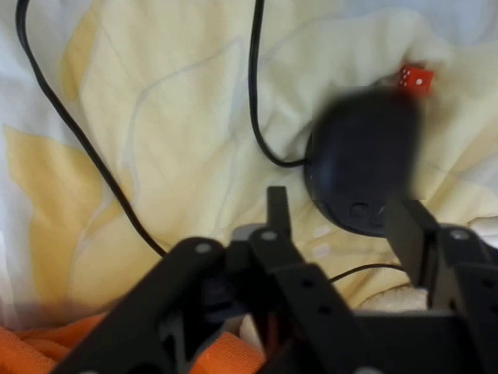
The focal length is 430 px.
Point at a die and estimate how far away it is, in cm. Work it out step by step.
Position in the image: (416, 80)
Opposite edges: (399, 71), (430, 87)
Apparent size = sqrt((430 - 399)^2 + (87 - 71)^2) = 35 px
True size ≈ 2.2 cm
Depth = focal length * true size / apparent size = 430 * 2.2 / 35 = 27.0 cm
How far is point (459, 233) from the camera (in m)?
0.13
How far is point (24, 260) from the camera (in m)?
0.30
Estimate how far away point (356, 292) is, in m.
0.33
